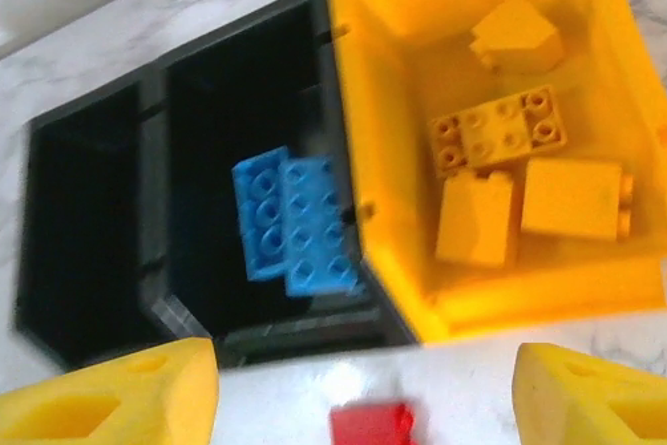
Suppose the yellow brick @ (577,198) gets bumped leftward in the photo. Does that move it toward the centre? yes
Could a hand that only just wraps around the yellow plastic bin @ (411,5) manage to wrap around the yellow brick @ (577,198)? yes
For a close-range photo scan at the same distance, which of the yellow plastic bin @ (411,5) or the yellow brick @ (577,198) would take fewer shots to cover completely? the yellow brick
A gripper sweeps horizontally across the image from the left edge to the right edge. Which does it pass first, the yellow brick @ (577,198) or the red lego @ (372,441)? the red lego
